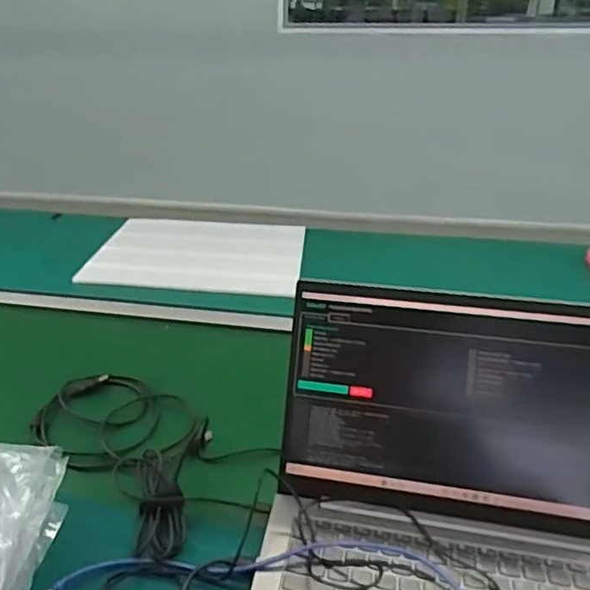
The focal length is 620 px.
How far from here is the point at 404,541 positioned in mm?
555

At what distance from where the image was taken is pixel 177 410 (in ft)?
2.43

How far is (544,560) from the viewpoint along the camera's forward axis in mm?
552

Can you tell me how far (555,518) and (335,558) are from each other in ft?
0.68

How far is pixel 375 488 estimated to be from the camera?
1.943ft

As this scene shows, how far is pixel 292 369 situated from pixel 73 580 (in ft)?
0.87

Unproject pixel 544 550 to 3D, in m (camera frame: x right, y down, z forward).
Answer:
(0.215, 0.225, 0.564)

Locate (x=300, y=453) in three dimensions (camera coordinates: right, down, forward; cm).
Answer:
(0.2, 15.3, 59.8)

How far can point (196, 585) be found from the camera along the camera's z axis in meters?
0.50

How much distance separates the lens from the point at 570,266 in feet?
4.09

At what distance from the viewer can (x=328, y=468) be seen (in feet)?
1.96

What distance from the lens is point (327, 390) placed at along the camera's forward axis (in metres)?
0.59

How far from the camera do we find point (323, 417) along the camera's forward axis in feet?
1.95

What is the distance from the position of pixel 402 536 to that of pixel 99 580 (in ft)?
0.87

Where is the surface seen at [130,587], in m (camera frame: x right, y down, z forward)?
(-0.140, 0.247, 0.506)

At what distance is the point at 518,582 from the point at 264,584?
209mm
